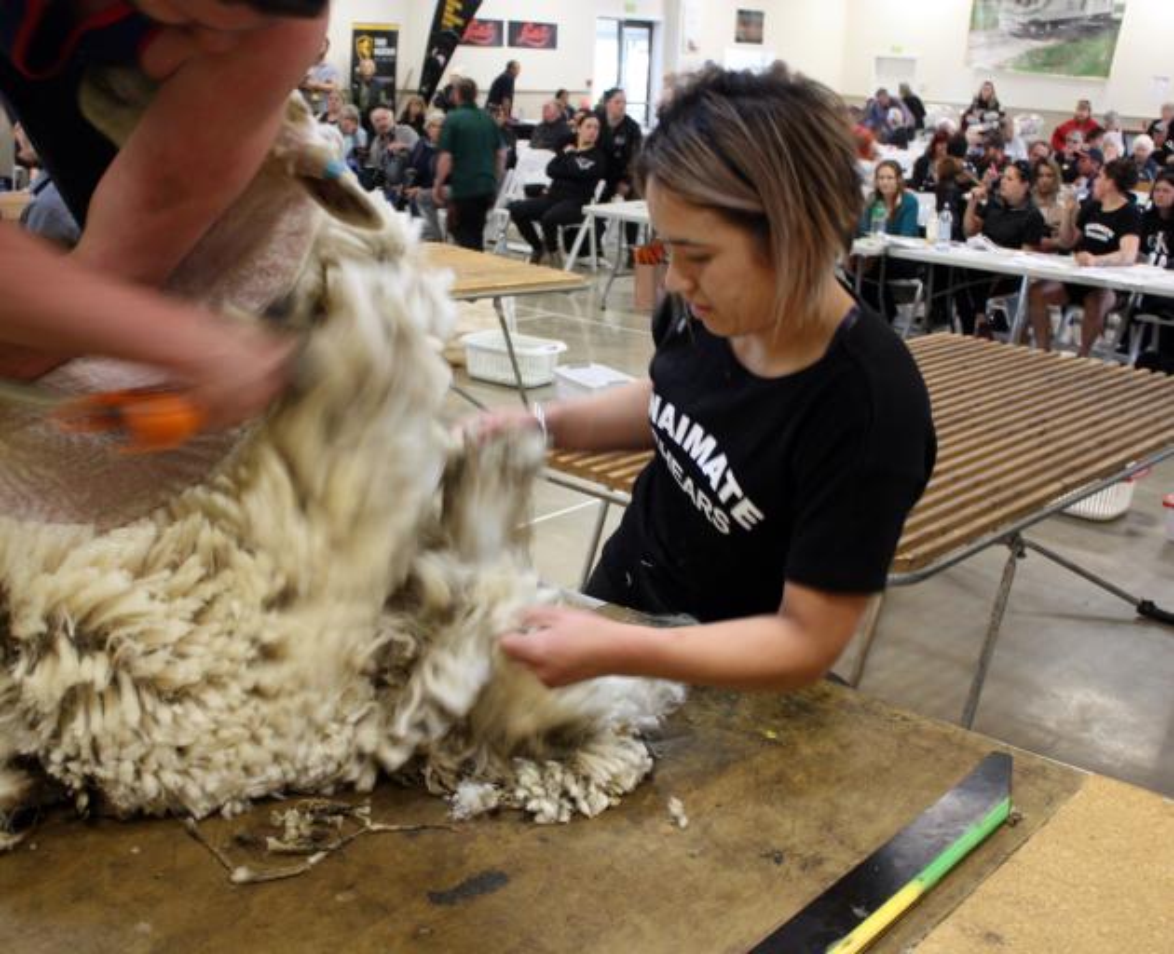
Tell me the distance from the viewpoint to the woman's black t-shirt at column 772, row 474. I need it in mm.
Around 2227 mm.

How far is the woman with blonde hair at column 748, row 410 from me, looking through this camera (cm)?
Roughly 225.8 cm.

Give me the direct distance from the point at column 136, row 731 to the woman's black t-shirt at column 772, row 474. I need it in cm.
It's about 79.8 cm.

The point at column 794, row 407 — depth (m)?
The depth is 2.179 m.

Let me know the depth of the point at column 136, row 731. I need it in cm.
The depth is 187.5 cm.

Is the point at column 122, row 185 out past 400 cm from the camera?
Nope.

